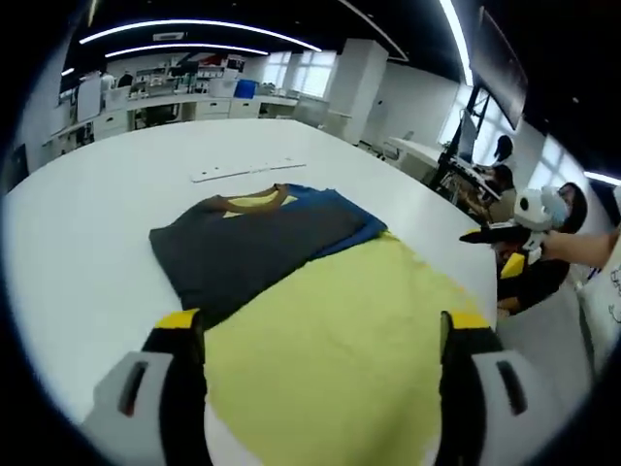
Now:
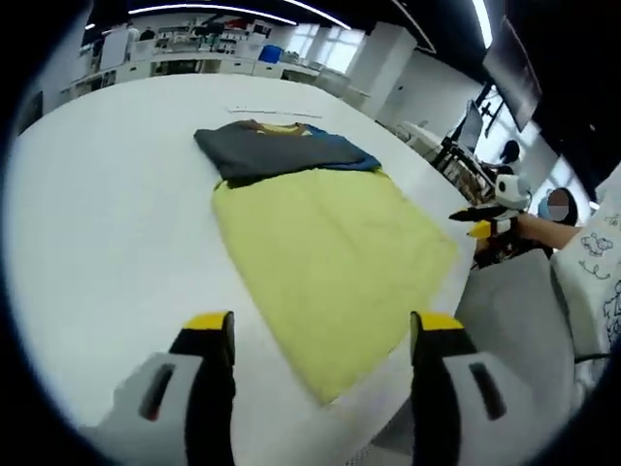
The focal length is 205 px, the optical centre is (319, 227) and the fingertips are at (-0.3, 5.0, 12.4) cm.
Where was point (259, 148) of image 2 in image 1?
[232, 248]
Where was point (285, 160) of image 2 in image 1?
[268, 265]
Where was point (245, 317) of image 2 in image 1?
out of view
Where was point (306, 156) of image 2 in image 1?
[293, 247]
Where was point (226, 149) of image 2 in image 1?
[189, 263]
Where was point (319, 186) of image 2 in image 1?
[315, 288]
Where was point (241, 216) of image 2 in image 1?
[221, 369]
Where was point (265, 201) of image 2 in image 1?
[249, 338]
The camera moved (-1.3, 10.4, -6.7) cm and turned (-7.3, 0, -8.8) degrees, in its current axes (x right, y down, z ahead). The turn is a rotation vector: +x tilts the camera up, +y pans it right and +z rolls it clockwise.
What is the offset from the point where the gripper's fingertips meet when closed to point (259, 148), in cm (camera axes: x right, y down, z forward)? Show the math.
Same point in image 1: (232, 248)
Lens distortion: too large to triangulate
Estimated depth ≈ 29.9 cm
Right of the camera ≈ -9.6 cm
Down from the camera ≈ -12.6 cm
From the fingertips = (right, down, depth) − fingertips = (-9.6, -12.6, 29.9) − (-0.3, 5.0, 12.4) = (-9.3, -17.6, 17.5) cm
Between the fingers? no
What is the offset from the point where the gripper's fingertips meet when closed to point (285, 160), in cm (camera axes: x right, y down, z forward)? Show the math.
Same point in image 1: (268, 265)
Lens distortion: small
Corrected for the turn = (268, 265) rotated by (7.3, 0, 8.8) degrees = (265, 230)
Disparity in y = 230 − 160 = 70 px
Pixels from centre = 230 − 227 = 3 px
Depth = (focal length × move down − pixels from centre × move ahead) / disparity = (205 × 10.4 − 3 × (-6.7)) / 70 = (2132 − (-20.1)) / 70 = 2152.1 / 70 = 30.7 cm
Right of the camera ≈ -5.4 cm
Down from the camera ≈ -10.5 cm
From the fingertips = (right, down, depth) − fingertips = (-5.4, -10.5, 30.7) − (-0.3, 5.0, 12.4) = (-5.1, -15.5, 18.3) cm
Between the fingers? no
